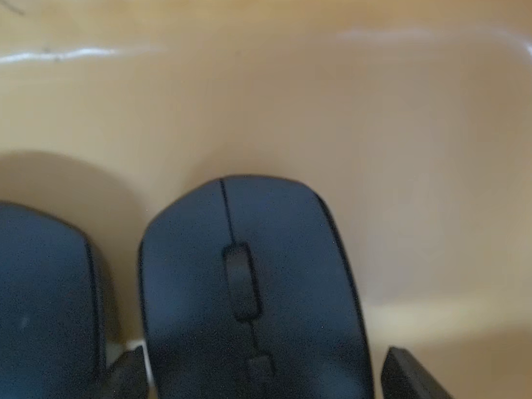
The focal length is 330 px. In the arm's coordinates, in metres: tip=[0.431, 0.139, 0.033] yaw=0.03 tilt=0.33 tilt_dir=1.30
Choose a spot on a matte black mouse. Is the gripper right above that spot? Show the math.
Matte black mouse: pixel (256, 340)
Spot straight below the gripper: (269, 352)
Offset right in the image ~ -0.005 m
Offset up in the image ~ 0.012 m
Image right, in the arm's axes = (cos(yaw), sin(yaw)) = (cos(0.03), sin(0.03)) = (1.000, 0.030)
Image up, in the arm's axes = (-sin(yaw), cos(yaw)) = (-0.030, 1.000)
Move = offset right * image right + offset up * image up = -0.005 * (1.000, 0.030) + 0.012 * (-0.030, 1.000) = (-0.005, 0.012) m
Target = tip + move = (0.431, 0.139) + (-0.005, 0.012) = (0.426, 0.151) m
Length of the move = sqrt((-0.005)**2 + 0.012**2) = 0.013 m
Lined up (within 0.02 m)? 0.013 < 0.02, so yes
